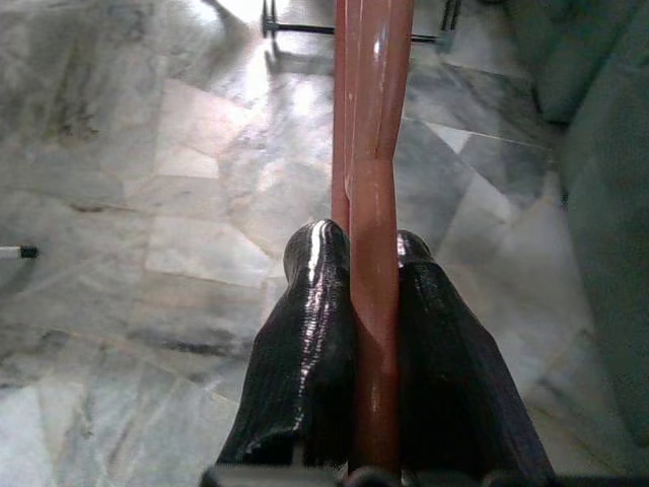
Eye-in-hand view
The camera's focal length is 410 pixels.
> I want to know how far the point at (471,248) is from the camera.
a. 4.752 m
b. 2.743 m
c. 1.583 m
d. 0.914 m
d
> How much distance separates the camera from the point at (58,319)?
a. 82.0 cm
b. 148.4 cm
a
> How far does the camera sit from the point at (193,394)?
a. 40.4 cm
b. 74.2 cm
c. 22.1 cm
b
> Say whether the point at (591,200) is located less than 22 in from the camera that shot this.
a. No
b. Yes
a
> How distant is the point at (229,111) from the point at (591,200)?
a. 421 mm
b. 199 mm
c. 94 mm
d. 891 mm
d
